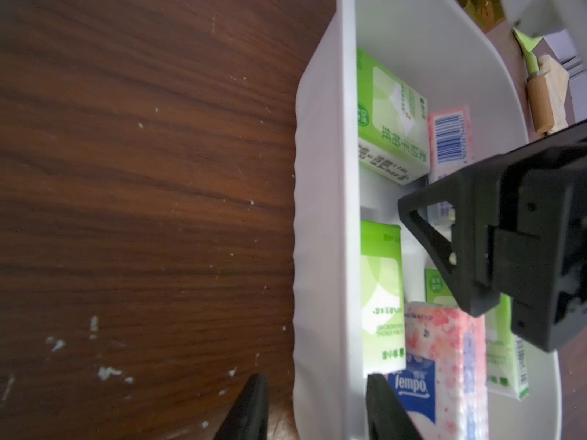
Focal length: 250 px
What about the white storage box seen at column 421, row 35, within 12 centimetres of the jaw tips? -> No
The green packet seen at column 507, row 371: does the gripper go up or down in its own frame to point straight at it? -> Down
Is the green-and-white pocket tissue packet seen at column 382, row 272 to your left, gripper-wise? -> No
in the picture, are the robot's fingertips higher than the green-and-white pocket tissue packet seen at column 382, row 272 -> No
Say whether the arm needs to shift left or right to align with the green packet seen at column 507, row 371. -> Right
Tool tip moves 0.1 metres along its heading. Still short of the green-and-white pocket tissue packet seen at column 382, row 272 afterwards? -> No
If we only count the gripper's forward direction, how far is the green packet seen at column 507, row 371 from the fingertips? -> 1.3 inches
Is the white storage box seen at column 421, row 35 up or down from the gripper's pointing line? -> Up
